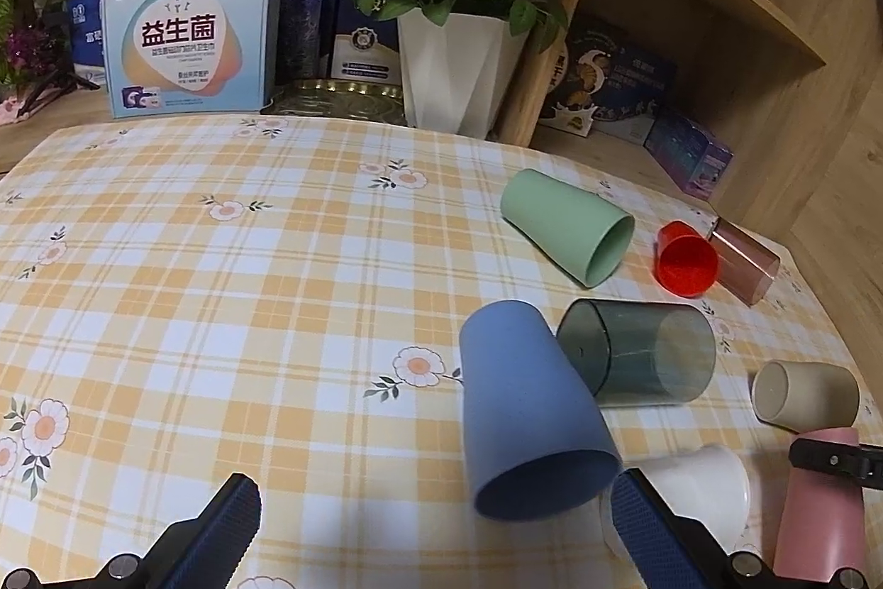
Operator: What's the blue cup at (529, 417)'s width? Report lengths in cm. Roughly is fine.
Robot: ~6 cm.
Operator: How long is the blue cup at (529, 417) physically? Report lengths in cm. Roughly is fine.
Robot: ~12 cm.
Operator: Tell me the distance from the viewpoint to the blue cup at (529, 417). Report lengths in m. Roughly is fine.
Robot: ~0.18 m.
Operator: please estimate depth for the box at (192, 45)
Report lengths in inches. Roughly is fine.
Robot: ~17 in.
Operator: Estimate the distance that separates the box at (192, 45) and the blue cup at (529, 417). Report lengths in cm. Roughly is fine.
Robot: ~65 cm.
